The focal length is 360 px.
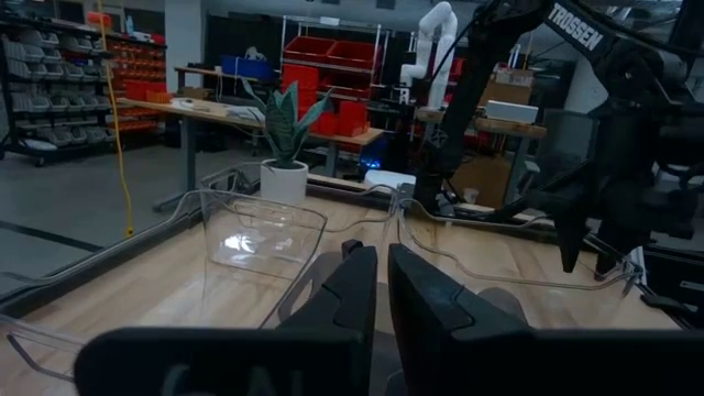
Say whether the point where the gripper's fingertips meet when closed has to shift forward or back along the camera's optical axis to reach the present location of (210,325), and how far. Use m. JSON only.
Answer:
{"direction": "forward", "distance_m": 0.231}

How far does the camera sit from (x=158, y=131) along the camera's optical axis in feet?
13.617

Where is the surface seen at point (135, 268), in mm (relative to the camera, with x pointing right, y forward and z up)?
(-254, 409, -78)

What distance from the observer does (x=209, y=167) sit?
339.3 centimetres

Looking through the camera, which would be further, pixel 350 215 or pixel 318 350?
pixel 350 215

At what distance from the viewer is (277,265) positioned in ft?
1.504

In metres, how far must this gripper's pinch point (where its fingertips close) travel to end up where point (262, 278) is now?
0.347

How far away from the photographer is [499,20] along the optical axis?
536 mm

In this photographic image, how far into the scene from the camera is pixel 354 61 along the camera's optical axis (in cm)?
349.0

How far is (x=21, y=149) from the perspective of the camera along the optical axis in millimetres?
3228

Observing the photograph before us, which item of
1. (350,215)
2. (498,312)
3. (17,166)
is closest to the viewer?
(498,312)

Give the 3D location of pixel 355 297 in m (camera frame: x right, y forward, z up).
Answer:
(0.000, 0.071, -0.019)

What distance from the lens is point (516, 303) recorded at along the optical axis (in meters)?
0.470

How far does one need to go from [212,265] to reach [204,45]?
15.112ft

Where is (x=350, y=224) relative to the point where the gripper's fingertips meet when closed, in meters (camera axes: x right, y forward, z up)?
(-0.019, 0.557, -0.024)

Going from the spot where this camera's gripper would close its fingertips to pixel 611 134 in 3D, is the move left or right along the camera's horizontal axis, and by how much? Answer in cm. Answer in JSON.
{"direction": "right", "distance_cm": 28.8}

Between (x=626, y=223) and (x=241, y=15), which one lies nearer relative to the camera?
(x=626, y=223)

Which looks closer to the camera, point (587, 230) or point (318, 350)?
point (318, 350)

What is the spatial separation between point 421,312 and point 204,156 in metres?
4.011

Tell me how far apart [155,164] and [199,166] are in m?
0.582

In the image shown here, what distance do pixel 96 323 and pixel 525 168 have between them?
8.141 feet

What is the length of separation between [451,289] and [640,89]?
1.468 feet

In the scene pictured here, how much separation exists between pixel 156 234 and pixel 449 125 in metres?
0.516

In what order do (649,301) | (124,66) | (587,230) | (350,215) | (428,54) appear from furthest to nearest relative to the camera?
1. (124,66)
2. (428,54)
3. (350,215)
4. (649,301)
5. (587,230)

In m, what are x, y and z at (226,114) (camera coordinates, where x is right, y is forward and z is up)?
(-0.834, 2.299, 0.561)

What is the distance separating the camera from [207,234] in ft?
1.663

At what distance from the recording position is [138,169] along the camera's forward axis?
11.120 feet
